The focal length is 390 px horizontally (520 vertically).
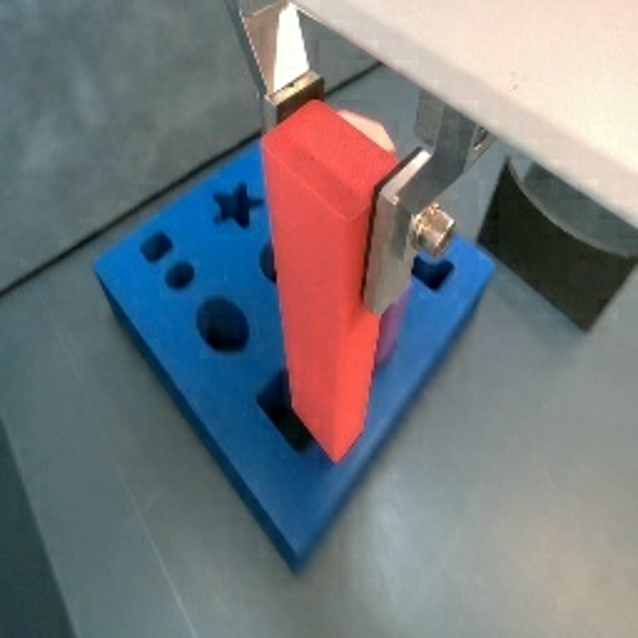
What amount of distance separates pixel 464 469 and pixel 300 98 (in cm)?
23.7

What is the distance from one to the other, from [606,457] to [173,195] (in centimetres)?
43.1

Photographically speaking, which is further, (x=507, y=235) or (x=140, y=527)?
(x=507, y=235)

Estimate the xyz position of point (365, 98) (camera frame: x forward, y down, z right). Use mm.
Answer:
(520, -224, 72)

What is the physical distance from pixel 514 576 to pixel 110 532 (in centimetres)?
26.7

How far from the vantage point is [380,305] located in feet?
0.436

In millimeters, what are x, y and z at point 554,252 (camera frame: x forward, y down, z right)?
(342, -46, 215)

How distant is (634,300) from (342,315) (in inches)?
14.70

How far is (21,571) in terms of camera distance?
0.739ft

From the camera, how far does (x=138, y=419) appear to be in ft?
0.971

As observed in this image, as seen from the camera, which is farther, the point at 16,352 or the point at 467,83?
the point at 16,352

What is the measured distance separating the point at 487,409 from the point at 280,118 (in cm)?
25.6

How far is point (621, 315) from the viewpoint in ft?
1.175

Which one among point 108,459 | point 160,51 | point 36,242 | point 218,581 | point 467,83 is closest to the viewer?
point 467,83

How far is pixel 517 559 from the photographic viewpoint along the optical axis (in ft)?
0.844

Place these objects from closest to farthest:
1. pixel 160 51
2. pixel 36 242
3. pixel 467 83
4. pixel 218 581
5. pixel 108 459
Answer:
pixel 467 83 → pixel 218 581 → pixel 108 459 → pixel 36 242 → pixel 160 51

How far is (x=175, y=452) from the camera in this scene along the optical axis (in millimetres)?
285

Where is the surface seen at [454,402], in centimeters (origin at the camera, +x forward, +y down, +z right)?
(31.1, 4.8, 11.5)

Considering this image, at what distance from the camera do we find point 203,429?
0.838 feet

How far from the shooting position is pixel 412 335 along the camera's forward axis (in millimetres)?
279

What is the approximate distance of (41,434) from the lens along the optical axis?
28.8cm

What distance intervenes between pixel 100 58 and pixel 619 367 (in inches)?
20.50

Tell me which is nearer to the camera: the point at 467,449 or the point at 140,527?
the point at 140,527
